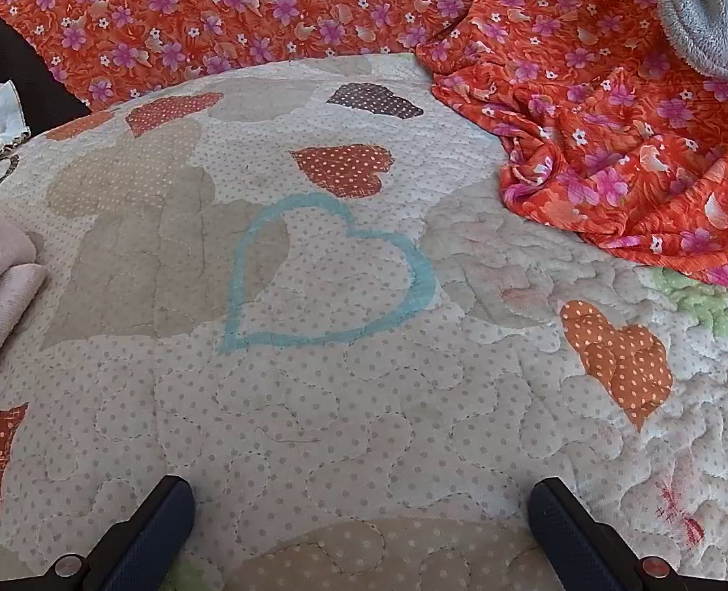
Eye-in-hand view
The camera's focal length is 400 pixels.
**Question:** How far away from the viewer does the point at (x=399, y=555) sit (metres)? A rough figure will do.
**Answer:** 0.09

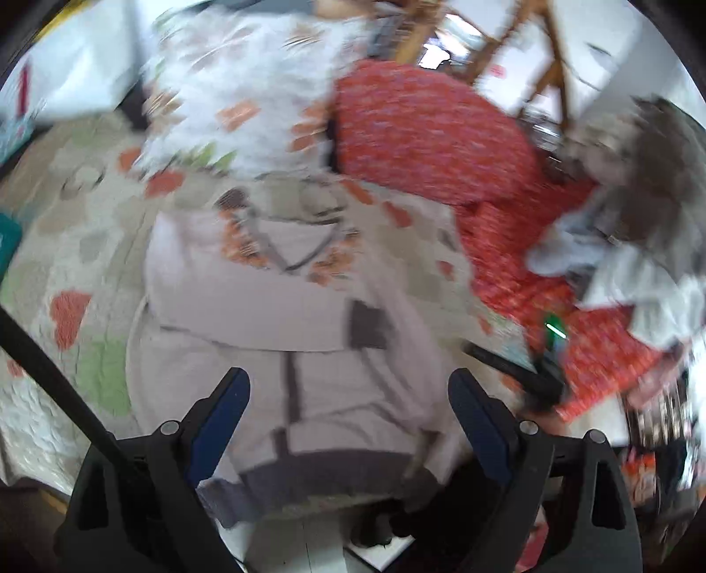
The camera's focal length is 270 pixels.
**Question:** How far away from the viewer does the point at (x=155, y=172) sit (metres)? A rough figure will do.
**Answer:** 0.40

